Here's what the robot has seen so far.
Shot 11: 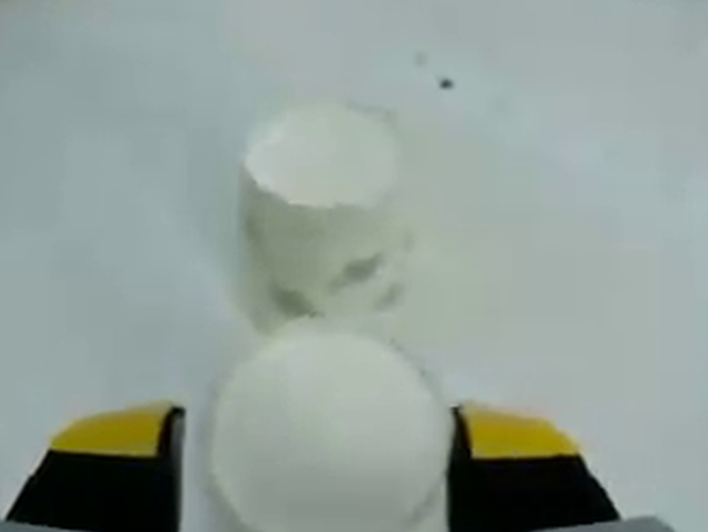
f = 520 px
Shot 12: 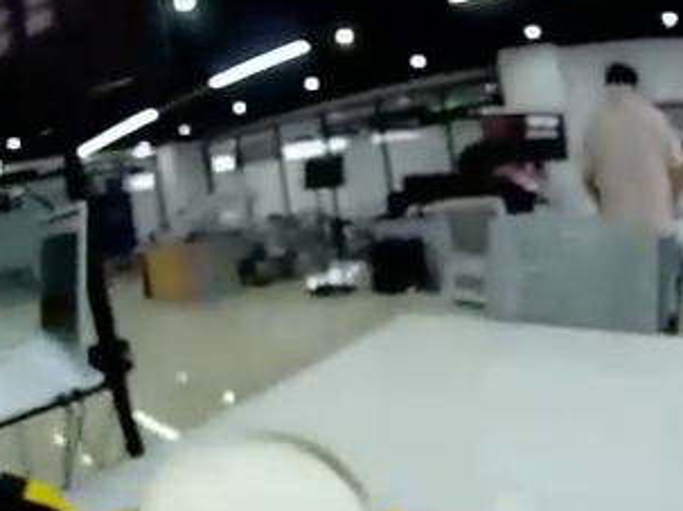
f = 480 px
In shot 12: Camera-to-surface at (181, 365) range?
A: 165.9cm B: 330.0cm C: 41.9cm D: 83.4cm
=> B
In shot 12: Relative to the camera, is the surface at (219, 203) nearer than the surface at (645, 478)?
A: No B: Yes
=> A
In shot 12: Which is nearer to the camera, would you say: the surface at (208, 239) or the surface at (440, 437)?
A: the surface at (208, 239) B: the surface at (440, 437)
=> B
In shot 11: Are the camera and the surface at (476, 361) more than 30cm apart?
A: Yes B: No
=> B
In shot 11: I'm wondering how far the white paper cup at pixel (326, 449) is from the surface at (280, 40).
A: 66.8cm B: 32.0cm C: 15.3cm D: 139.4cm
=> B
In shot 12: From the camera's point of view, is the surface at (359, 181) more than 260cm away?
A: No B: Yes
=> B
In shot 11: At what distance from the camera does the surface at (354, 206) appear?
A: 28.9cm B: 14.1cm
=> B
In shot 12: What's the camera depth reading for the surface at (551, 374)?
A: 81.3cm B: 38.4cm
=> A
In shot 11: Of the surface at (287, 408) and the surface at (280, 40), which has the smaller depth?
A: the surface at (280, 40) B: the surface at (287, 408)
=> B
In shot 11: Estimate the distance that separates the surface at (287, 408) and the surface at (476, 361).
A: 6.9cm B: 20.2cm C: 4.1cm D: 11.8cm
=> D
